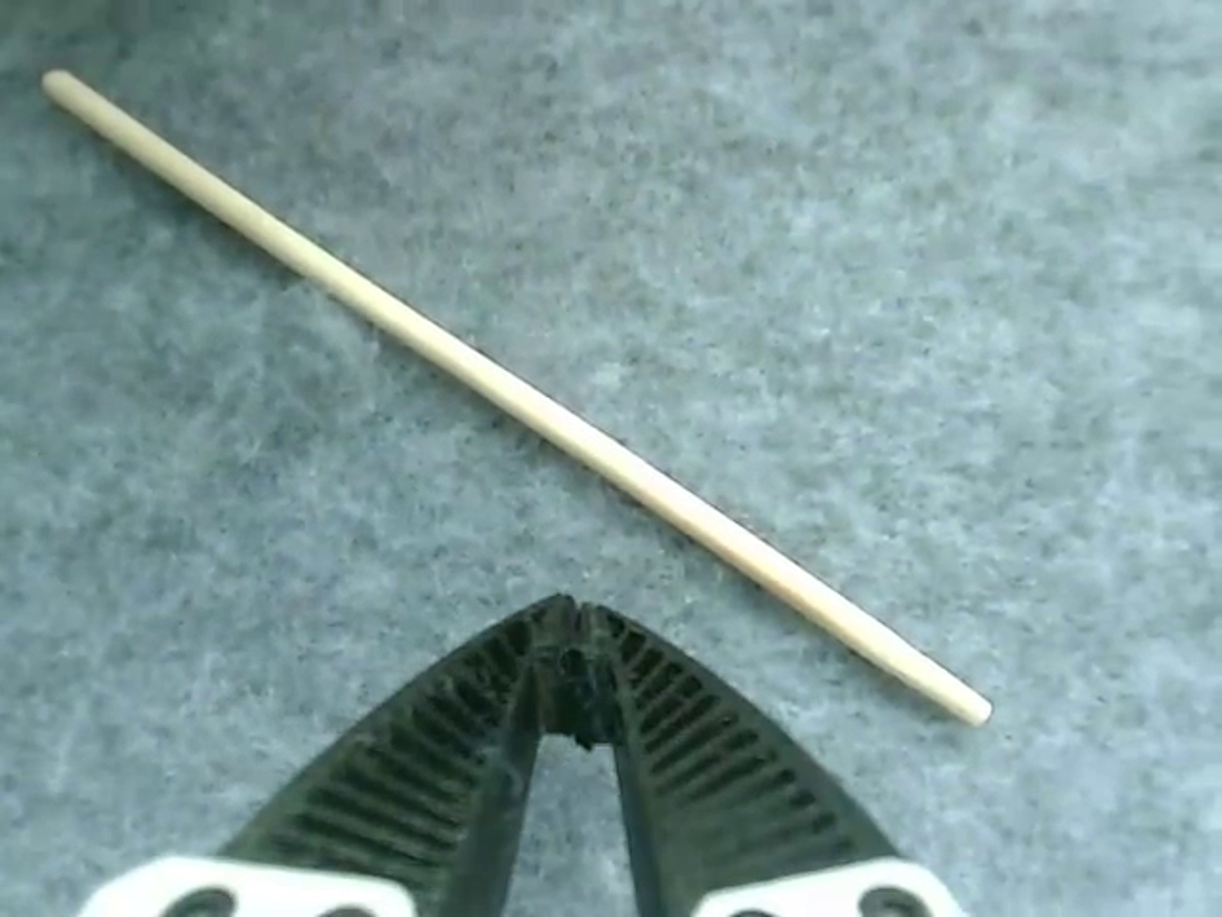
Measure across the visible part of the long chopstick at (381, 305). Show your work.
Actual span ≈ 19.8 cm
Edges: (44, 77), (988, 717)
Span in the image = √((988 − 44)² + (717 − 77)²) = 1140 px
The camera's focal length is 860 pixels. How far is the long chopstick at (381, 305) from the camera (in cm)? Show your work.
Distance from the camera = focal length × actual span / span in the image = 860 × 19.8 / 1140 = 14.9 cm
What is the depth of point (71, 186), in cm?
15.7
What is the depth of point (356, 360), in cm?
14.8
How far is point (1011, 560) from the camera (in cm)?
13.8
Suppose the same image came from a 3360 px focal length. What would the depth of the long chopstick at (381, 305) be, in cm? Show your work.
Distance from the camera = focal length × actual span / span in the image = 3360 × 19.8 / 1140 = 58.4 cm
